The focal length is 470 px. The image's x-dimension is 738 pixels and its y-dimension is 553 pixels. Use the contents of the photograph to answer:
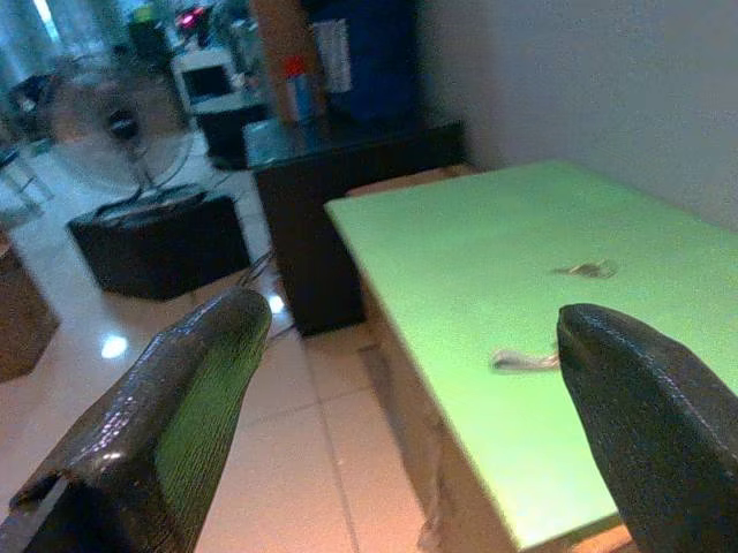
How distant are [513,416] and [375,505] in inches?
25.12

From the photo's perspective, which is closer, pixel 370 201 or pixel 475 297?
pixel 475 297

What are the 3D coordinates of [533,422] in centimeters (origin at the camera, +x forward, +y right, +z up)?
(38.9, 13.3, -12.0)

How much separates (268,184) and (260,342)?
104.6 cm

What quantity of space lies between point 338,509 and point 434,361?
2.031ft

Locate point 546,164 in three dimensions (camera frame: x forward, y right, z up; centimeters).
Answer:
(86.1, 31.8, 21.0)

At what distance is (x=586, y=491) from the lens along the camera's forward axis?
336 millimetres

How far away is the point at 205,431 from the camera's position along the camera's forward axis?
0.07 metres

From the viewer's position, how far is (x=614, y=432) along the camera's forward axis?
8.3 centimetres

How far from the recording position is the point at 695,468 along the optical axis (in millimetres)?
63

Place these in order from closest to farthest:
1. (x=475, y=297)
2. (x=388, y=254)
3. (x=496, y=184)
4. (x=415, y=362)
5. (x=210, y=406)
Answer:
(x=210, y=406)
(x=415, y=362)
(x=475, y=297)
(x=388, y=254)
(x=496, y=184)

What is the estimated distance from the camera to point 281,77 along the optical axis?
52.99 inches

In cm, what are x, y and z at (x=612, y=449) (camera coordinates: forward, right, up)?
(8.3, 4.3, -3.1)

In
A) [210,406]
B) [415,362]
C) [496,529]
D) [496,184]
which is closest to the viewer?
[210,406]

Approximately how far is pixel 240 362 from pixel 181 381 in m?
0.02

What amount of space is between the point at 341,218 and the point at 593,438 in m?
0.69

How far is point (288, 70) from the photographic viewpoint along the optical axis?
131.6 cm

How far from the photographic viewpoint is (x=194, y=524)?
0.07 meters

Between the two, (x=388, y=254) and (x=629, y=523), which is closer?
(x=629, y=523)

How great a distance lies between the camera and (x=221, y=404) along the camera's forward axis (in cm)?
8.1

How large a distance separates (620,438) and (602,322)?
2.1cm

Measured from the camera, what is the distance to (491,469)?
0.36 m

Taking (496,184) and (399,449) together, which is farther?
(399,449)
